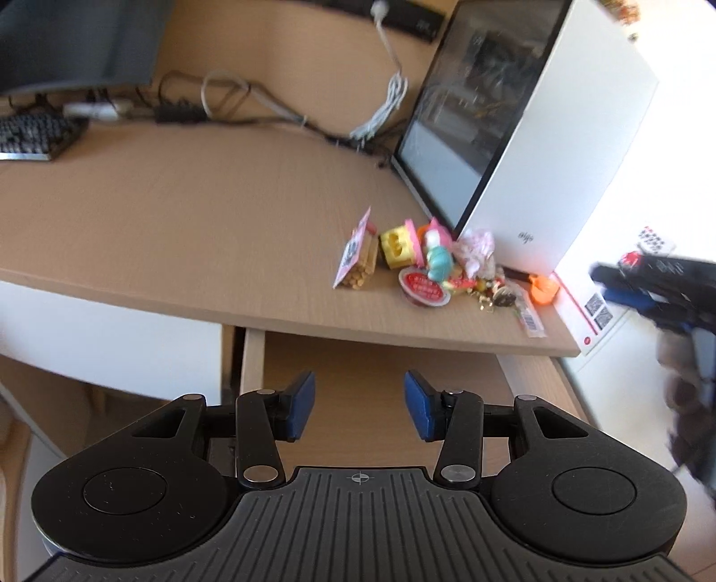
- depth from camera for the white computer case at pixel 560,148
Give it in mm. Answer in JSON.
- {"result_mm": 326}
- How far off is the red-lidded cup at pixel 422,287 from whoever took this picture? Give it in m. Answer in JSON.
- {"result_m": 0.344}
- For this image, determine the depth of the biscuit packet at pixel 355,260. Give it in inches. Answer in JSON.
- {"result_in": 12.4}
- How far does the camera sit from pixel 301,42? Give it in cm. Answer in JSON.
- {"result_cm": 53.7}
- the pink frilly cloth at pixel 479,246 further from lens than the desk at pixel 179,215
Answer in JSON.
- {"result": true}
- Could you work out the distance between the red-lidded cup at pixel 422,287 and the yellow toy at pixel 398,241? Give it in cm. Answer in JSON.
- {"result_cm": 5.5}
